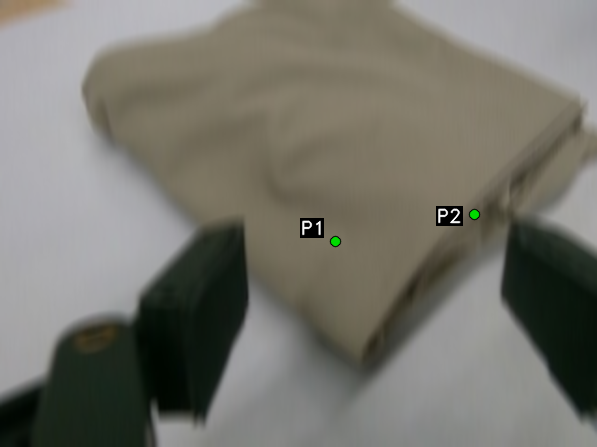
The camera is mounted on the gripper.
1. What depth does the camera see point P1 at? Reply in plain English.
The distance between the lens and point P1 is 133mm.
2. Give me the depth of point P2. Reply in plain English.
The range from the camera to point P2 is 132mm.
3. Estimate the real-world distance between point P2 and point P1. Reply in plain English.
A string stretched from point P2 to point P1 would measure 48mm.
